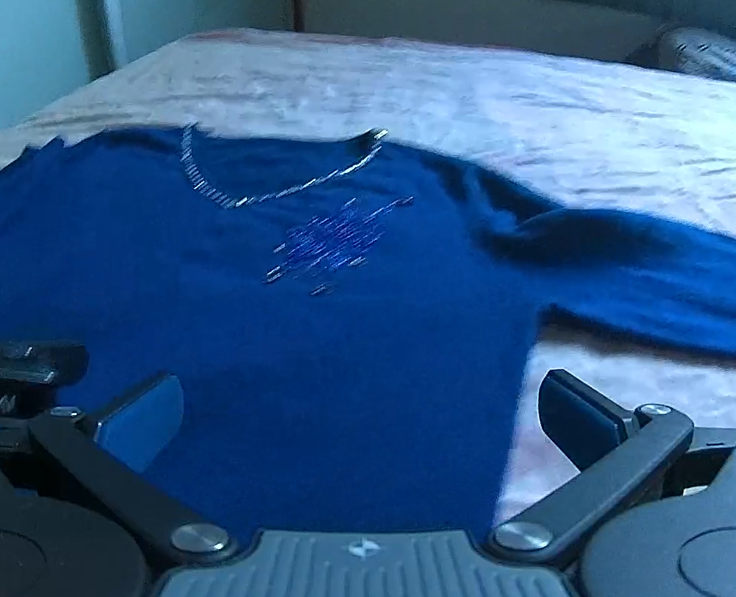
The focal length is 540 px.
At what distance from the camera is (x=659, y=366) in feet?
0.793

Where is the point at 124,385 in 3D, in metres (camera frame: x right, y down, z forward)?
(-0.112, 0.042, 0.237)

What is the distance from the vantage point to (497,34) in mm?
1442

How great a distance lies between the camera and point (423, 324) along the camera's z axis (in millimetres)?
270

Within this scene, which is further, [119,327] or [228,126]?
[228,126]

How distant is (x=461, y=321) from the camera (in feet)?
0.885

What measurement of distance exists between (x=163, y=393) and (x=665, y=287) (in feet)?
0.896

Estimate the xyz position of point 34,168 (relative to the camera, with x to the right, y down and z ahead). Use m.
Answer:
(-0.294, -0.108, 0.412)

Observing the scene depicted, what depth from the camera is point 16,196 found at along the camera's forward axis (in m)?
0.379

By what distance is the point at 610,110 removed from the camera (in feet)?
1.718

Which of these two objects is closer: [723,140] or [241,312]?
[241,312]

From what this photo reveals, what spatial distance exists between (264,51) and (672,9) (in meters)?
1.162

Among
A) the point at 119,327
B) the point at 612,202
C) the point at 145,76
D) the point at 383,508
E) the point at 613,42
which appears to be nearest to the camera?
the point at 383,508

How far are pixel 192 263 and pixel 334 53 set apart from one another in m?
0.511

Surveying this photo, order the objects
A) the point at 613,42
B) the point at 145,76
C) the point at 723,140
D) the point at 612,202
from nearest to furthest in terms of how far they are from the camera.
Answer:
the point at 612,202 < the point at 723,140 < the point at 145,76 < the point at 613,42

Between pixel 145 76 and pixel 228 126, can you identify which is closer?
pixel 228 126

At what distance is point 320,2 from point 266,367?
1.667 m

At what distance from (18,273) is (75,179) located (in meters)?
0.135

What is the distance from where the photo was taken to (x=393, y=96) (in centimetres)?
56.2

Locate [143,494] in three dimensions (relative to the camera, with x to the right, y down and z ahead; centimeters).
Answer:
(-3.0, 2.7, 6.7)

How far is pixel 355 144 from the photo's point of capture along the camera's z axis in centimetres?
45.0

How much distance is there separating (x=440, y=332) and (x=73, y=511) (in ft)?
0.720

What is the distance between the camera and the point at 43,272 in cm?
31.1
